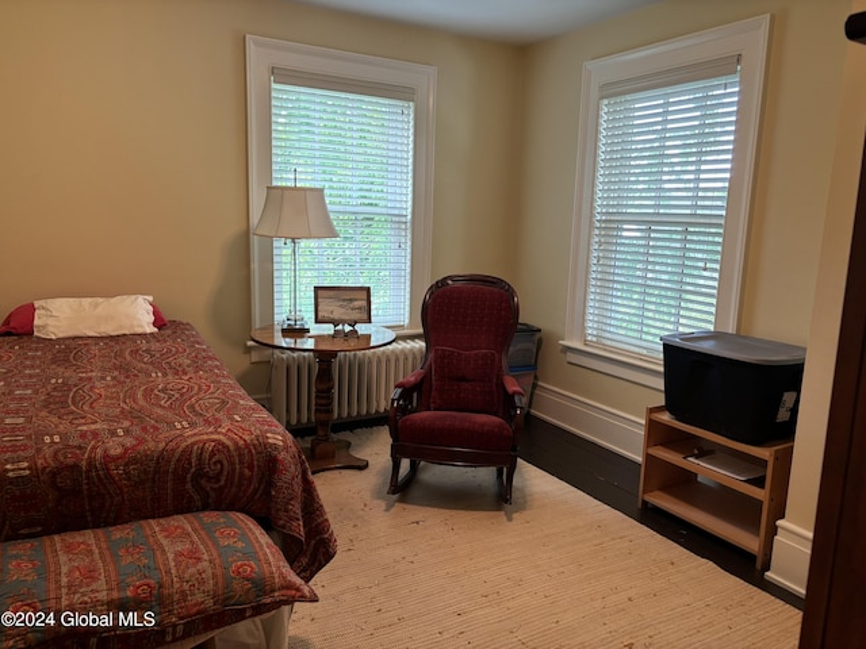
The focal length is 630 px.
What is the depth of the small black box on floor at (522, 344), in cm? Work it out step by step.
Edge pixels: (528, 323), (520, 370)
Real span: about 32.9 cm
Span in pixels = sqrt((528 - 520)^2 + (370 - 323)^2) = 48 px
Distance = focal length * real span / span in pixels = 630 * 32.9 / 48 = 431.8 cm
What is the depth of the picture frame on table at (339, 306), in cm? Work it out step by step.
Edge pixels: (313, 306), (371, 306)
Real span: about 31.9 cm
Span in pixels = 371 - 313 = 58 px
Distance = focal length * real span / span in pixels = 630 * 31.9 / 58 = 346.5 cm
